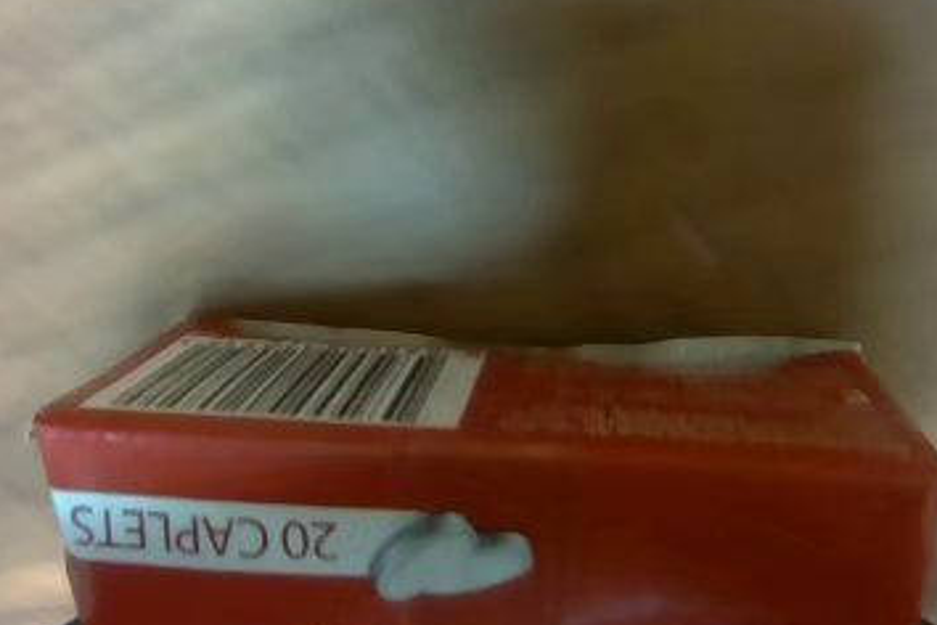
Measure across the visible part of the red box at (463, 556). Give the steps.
True span: about 6.5 cm
Endpoints: (69, 554), (926, 559)
Apparent span = sqrt((926 - 69)^2 + (559 - 554)^2) = 857 px
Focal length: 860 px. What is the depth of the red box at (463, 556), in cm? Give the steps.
Depth = focal length * true span / apparent span = 860 * 6.5 / 857 = 6.5 cm
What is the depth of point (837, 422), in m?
0.068
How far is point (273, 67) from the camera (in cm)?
8.4
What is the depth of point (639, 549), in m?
0.064
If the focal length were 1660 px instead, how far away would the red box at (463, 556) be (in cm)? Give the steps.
Depth = focal length * true span / apparent span = 1660 * 6.5 / 857 = 12.6 cm
